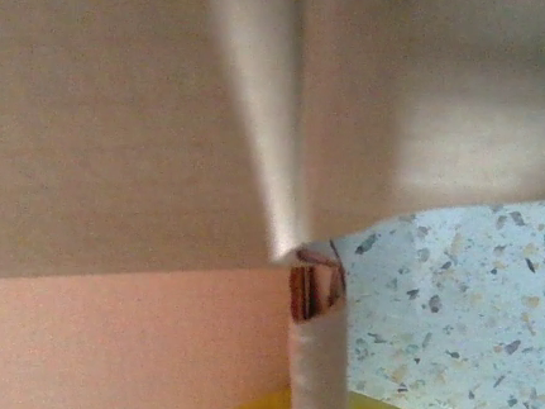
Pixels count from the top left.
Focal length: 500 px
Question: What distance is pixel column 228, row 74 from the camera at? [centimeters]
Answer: The depth is 8.2 cm.

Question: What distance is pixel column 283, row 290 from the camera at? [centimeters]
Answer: The depth is 9.2 cm.

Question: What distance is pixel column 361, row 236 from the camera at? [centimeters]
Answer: The depth is 8.9 cm.

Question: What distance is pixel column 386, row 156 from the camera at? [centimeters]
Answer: The depth is 8.5 cm.

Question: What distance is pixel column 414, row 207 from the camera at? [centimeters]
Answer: The depth is 8.7 cm.

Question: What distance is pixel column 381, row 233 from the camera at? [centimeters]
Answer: The depth is 8.9 cm.

